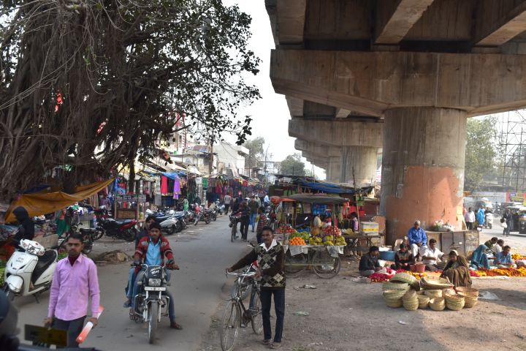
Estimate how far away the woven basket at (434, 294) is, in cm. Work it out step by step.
Opposite edges: (424, 294), (442, 294)
Actual size ~ 32.4 cm
Size in the image = 442 - 424 = 18 px
Focal length ~ 500 px
Distance from the camera = focal length * actual size / size in the image = 500 * 32.4 / 18 = 900.0 cm
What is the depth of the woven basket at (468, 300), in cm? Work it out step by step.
Opposite edges: (459, 294), (478, 294)
Actual size ~ 34.1 cm
Size in the image = 478 - 459 = 19 px
Distance from the camera = focal length * actual size / size in the image = 500 * 34.1 / 19 = 897.4 cm
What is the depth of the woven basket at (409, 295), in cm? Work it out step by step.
Opposite edges: (402, 297), (418, 295)
Actual size ~ 27.5 cm
Size in the image = sqrt((418 - 402)**2 + (297 - 295)**2) = 16 px
Distance from the camera = focal length * actual size / size in the image = 500 * 27.5 / 16 = 859.4 cm
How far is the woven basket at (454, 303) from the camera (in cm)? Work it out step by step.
Opposite edges: (444, 302), (465, 302)
Actual size ~ 35.7 cm
Size in the image = 465 - 444 = 21 px
Distance from the camera = focal length * actual size / size in the image = 500 * 35.7 / 21 = 850.0 cm
